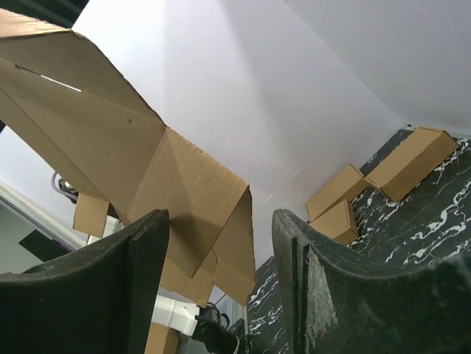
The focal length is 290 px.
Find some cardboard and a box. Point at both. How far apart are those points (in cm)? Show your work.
Cardboard: at (349, 184), depth: about 83.1 cm
Box: at (427, 147), depth: about 63.1 cm
Gap in the image plane: about 12.8 cm
Depth gap = 83.1 - 63.1 = 20.0 cm
Total distance = sqrt(gap in the image plane^2 + depth gap^2) = sqrt(12.8^2 + 20.0^2) = 23.7 cm
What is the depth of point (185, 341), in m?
1.056
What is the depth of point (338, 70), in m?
0.866
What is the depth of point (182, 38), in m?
0.851
